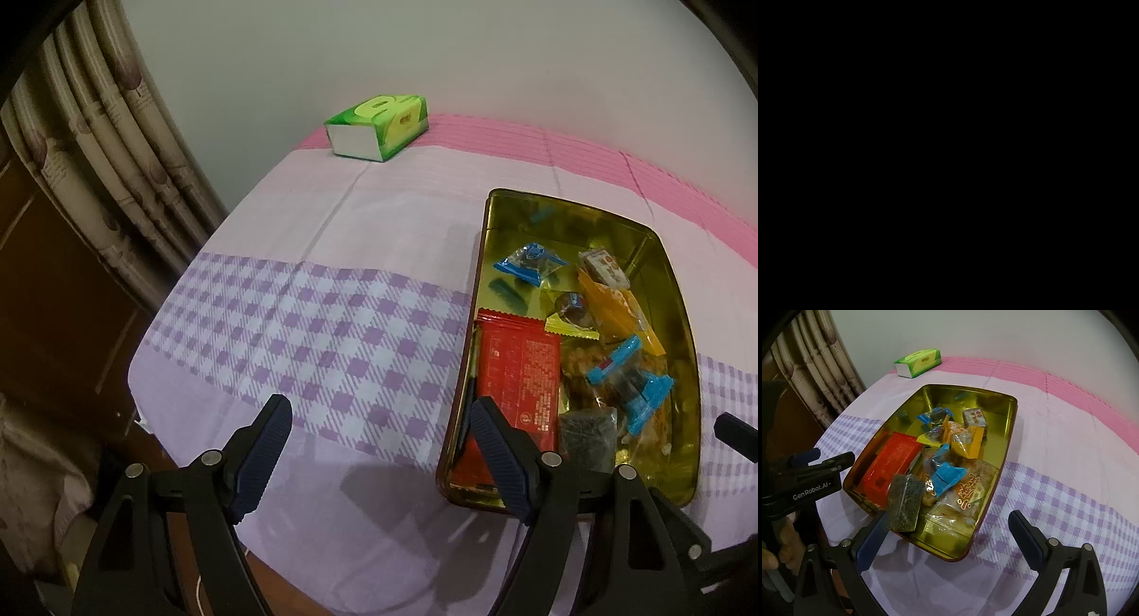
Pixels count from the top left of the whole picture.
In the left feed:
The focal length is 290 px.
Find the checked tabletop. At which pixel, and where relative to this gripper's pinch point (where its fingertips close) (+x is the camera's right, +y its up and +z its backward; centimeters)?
(332, 342), offset (-3.6, 1.9, -9.1)

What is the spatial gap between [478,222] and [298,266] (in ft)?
0.595

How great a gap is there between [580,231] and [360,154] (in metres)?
0.304

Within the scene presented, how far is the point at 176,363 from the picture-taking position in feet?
0.788

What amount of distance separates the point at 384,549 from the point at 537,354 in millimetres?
153

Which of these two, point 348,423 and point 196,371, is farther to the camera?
point 196,371

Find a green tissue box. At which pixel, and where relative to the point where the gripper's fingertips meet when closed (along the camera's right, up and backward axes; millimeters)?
(380, 125), offset (0, 284, -184)

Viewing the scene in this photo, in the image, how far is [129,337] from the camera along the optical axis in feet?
2.488

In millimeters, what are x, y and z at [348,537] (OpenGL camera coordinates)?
(-20, -135, -145)

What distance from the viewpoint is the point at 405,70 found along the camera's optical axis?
1.225ft

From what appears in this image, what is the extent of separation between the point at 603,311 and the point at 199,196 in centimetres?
105.0

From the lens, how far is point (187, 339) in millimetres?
253

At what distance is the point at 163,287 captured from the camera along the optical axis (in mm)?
758

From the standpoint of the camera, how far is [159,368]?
0.241 metres

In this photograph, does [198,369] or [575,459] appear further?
[198,369]

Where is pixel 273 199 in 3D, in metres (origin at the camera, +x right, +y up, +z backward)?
(-0.145, 0.166, -0.356)

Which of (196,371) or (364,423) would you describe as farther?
(196,371)

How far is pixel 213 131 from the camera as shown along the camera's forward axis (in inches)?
23.28

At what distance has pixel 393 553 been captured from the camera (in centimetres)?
13.6
